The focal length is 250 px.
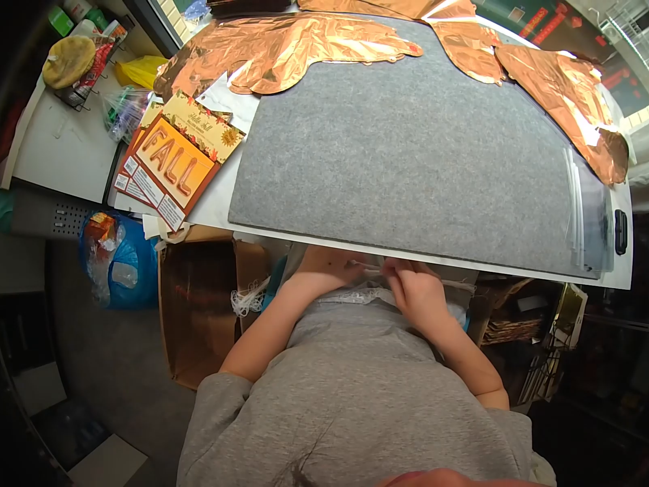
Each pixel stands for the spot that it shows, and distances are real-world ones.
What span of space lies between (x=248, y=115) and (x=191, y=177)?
118mm

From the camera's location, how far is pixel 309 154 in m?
0.298

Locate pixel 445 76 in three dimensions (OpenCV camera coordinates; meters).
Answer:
(0.182, -0.269, 0.295)

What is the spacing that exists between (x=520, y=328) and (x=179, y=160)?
0.930 m

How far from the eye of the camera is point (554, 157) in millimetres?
277

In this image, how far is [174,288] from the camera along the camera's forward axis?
2.385 feet

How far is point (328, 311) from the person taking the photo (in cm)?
42.6

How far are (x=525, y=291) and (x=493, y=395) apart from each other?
0.398 metres

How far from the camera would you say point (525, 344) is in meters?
0.544

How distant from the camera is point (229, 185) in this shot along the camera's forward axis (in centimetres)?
30.6

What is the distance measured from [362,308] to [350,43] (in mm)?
454

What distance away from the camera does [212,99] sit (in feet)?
1.057

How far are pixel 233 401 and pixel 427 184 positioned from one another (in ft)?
1.216

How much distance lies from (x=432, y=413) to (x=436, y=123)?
1.196ft

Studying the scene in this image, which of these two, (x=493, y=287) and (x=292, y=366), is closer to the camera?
(x=292, y=366)

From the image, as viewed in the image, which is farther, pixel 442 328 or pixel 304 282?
pixel 304 282

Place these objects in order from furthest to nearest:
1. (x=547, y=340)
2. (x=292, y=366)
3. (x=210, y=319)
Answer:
(x=210, y=319) > (x=547, y=340) > (x=292, y=366)

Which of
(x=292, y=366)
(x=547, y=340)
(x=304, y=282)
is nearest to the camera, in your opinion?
(x=292, y=366)

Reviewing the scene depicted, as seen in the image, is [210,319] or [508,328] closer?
[508,328]

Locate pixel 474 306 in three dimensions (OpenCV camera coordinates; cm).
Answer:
(42.1, 18.2, 60.1)

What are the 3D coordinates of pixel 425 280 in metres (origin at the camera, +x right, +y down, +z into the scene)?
(0.138, 0.052, 0.320)

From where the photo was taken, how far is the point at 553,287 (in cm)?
51.7

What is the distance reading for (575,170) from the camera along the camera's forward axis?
26.8cm
